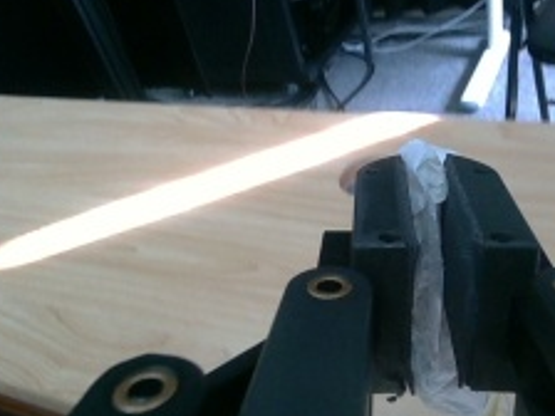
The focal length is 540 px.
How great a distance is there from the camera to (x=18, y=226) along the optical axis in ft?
1.517

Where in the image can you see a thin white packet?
[427, 256]

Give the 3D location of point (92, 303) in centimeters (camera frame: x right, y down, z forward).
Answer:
(-11.3, 5.9, 36.6)

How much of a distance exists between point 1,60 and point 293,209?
1.232 m

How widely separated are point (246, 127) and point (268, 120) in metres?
0.021

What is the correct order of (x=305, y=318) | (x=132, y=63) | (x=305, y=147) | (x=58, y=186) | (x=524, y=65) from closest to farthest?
(x=305, y=318), (x=305, y=147), (x=58, y=186), (x=524, y=65), (x=132, y=63)

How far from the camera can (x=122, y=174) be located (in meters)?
0.484

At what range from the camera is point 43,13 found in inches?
57.52

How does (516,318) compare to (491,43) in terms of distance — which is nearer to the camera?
(516,318)

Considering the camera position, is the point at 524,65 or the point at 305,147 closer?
the point at 305,147

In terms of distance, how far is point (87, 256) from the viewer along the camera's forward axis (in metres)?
0.407

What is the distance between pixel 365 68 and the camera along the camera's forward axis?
187.8cm

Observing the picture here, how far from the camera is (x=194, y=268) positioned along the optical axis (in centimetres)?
36.5

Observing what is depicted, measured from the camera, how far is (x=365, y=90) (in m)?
1.754

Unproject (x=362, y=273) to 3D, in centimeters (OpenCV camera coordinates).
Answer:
(1.3, 1.0, 7.9)

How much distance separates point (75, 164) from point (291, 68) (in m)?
1.256

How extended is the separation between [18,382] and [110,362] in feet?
0.169

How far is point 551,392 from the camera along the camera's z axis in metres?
0.064
